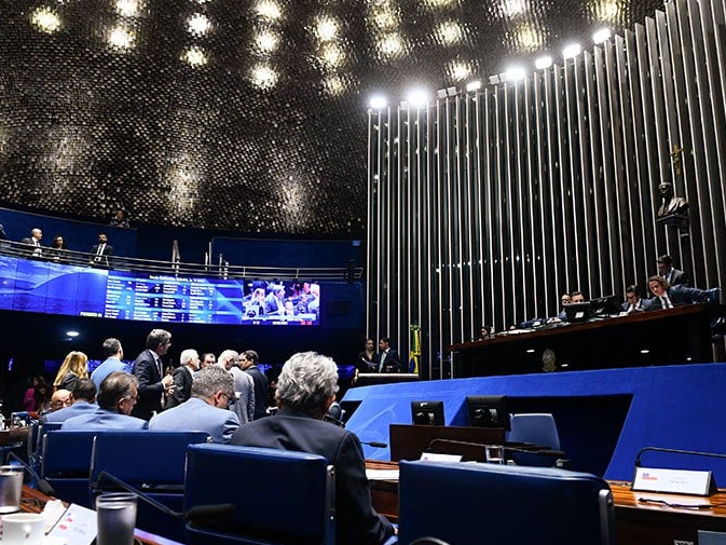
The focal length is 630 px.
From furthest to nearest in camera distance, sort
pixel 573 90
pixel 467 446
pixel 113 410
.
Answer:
1. pixel 573 90
2. pixel 113 410
3. pixel 467 446

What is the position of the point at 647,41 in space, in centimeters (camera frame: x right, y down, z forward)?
(395, -320, 861)

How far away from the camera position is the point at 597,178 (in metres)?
9.05

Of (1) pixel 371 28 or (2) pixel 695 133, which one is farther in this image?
(1) pixel 371 28

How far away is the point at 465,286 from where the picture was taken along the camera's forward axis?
436 inches

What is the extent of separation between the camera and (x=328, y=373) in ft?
6.65

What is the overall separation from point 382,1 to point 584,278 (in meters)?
5.41

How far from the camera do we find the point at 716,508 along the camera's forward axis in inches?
65.7

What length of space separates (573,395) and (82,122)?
40.5 ft

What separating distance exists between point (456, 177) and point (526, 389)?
7.65 m

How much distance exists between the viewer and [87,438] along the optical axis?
2538 mm

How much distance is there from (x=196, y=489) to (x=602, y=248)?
321 inches

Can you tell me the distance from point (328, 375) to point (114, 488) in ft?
2.89

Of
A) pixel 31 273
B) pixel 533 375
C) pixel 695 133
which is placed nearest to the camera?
pixel 533 375

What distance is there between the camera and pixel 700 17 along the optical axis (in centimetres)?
778

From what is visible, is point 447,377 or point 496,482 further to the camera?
point 447,377

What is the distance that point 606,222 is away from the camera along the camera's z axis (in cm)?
885

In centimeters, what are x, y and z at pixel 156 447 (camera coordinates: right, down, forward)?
(-74, 63, 230)

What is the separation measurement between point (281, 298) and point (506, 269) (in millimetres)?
5327

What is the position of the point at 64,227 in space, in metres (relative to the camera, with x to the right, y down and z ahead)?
(-6.77, -1.03, 14.78)

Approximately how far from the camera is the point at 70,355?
5335 mm

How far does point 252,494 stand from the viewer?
1.54 meters

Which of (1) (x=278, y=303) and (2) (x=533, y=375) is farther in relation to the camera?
(1) (x=278, y=303)
